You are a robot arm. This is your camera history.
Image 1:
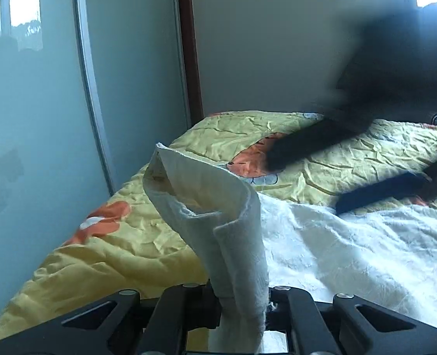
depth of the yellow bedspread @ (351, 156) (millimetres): 457
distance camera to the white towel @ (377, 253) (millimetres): 227
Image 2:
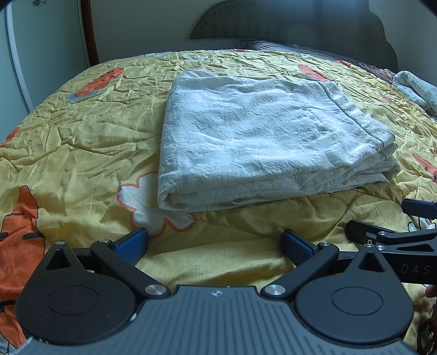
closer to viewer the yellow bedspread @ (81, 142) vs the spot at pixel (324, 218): spot at pixel (324, 218)
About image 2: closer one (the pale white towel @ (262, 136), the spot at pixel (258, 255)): spot at pixel (258, 255)
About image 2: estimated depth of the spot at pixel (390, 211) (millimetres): 152
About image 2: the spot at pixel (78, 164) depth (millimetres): 191
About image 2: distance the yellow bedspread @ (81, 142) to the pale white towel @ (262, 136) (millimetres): 223
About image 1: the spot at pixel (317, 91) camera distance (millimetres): 1369
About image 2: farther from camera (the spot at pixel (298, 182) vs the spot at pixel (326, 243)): spot at pixel (298, 182)
